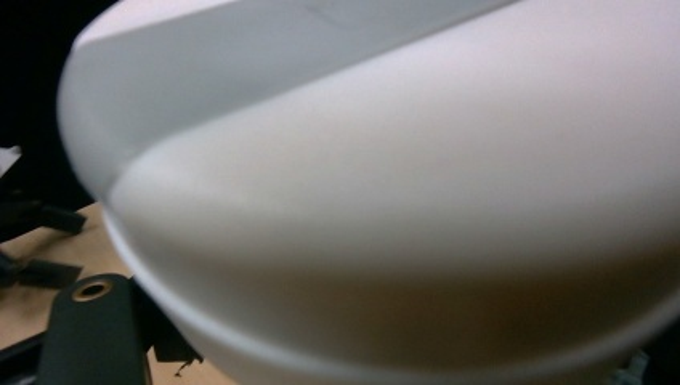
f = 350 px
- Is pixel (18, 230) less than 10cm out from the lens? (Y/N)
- N
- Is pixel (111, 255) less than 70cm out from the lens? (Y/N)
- Y
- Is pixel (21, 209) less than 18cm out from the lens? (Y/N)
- N
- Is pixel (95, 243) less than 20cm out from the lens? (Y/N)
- N
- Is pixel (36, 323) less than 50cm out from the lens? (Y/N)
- Y
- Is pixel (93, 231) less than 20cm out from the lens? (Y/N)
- N
